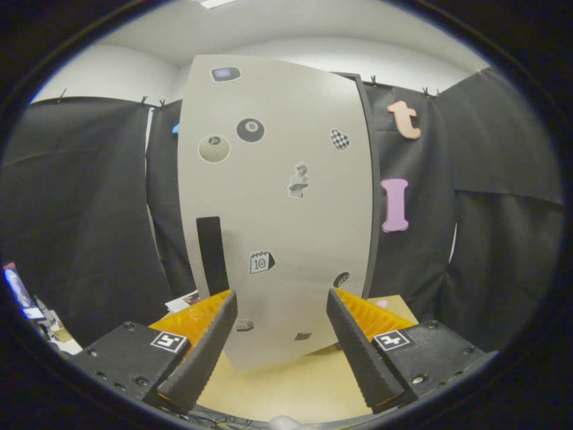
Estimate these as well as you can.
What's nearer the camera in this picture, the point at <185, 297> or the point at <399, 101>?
point at <185, 297>
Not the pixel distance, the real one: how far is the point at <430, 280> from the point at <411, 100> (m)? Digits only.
1.269
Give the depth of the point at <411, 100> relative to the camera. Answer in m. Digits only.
0.786
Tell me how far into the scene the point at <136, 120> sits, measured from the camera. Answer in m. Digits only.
0.833
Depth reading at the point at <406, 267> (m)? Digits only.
0.937
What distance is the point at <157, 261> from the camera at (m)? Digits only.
0.963
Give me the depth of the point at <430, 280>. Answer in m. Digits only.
0.924
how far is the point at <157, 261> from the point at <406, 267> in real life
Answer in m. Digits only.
1.466
